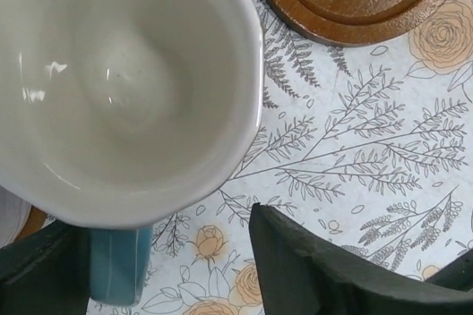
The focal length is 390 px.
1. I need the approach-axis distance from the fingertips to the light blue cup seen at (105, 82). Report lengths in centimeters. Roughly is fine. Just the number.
1
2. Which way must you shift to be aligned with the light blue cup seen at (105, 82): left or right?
left
